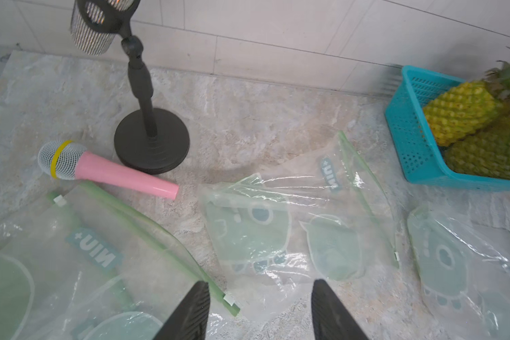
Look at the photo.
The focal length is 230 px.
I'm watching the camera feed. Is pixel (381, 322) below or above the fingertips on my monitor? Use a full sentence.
Pixel (381, 322) appears below the fingertips in the frame.

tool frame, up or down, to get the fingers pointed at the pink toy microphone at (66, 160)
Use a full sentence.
In the gripper's own frame, pointing straight at the pink toy microphone at (66, 160) requires the gripper to move down.

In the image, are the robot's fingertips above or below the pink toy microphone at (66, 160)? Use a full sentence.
In the image, the robot's fingertips are below the pink toy microphone at (66, 160).

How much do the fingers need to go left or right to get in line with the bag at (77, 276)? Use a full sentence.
Lining my fingers up with the bag at (77, 276) takes a sideways move of 22.4 centimeters left.

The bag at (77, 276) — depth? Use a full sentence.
The bag at (77, 276) has a depth from the camera of 27.2 centimeters.

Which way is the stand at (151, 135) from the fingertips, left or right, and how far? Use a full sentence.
Lining my fingers up with the stand at (151, 135) takes a sideways move of 17.3 centimeters left.

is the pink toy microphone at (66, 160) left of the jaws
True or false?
true

